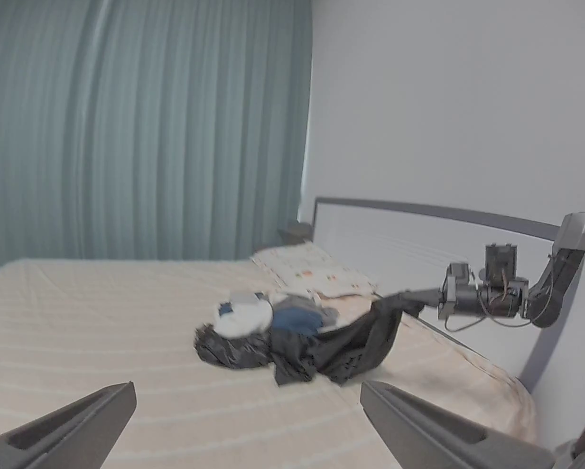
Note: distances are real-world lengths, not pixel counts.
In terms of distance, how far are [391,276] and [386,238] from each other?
6.72 inches

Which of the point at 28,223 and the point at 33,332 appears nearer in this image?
the point at 33,332

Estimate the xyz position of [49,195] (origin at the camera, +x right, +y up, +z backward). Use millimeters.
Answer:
(-1706, 349, -1236)

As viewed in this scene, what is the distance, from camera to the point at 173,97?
153.1 cm

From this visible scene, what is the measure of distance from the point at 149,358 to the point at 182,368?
9.3 centimetres

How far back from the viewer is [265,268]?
138.6 cm

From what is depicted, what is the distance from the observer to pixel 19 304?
53.1 centimetres

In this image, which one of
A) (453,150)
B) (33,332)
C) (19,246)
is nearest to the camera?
(33,332)

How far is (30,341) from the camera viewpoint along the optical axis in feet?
1.278

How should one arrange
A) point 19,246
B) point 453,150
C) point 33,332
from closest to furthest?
point 33,332 → point 453,150 → point 19,246

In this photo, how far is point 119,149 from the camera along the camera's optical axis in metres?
1.430

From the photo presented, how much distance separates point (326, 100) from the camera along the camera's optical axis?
168.8 centimetres

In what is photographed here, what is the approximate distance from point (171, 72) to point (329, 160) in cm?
129.3

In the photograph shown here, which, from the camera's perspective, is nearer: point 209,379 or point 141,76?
point 209,379

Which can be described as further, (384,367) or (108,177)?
(108,177)

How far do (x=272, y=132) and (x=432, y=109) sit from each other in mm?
1243

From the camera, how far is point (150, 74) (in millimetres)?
1436

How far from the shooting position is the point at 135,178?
1508 mm

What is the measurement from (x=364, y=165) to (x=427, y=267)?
0.652 meters

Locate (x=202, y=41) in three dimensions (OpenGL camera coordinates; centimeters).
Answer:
(-60.6, 148.7, -154.3)

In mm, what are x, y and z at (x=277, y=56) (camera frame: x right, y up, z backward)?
(-69, 1433, -1785)

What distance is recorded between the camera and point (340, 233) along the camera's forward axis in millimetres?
1442

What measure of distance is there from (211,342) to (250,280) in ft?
2.085
